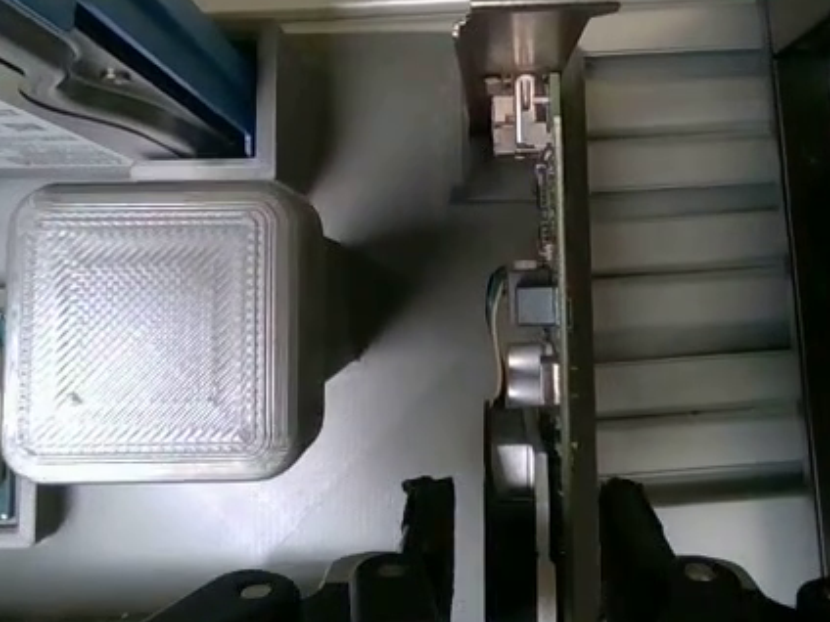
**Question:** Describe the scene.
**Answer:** A black gripper is around a circuit board with a metal bracket, seen edge-on above a grey surface. To the left is a clear square container with a textured top, near a grey tray holding a blue and black item. A pale slatted area runs along the right side.

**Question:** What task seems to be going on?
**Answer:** Handling a computer card

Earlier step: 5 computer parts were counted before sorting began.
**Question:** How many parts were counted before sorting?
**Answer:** 5 computer parts

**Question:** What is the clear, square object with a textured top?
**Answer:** Container

**Question:** Please identify which of the gpu at 558,304 and the item at 155,333 is nearest the camera.
**Answer:** The item at 155,333

**Question:** Jaw opening for the item at 155,333? No need to be exact.
**Answer:** 3 cm

